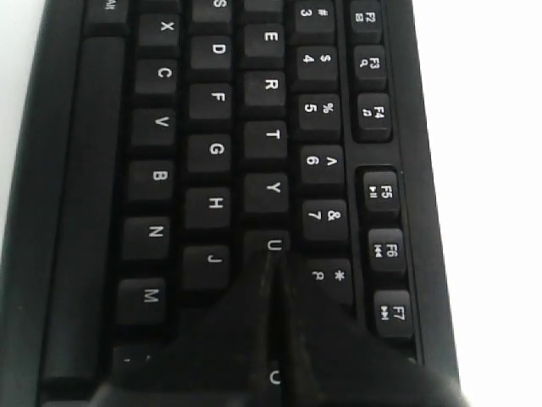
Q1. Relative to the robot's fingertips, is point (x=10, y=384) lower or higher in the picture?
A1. lower

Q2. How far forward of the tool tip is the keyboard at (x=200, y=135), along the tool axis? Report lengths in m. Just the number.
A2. 0.038

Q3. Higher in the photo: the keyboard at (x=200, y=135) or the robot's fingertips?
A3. the keyboard at (x=200, y=135)

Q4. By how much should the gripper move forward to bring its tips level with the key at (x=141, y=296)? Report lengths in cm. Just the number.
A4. 0.6

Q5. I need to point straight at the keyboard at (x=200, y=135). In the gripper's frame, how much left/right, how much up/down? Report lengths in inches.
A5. left: 1.0, then up: 1.6

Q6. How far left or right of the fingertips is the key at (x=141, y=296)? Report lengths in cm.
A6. left: 4.0

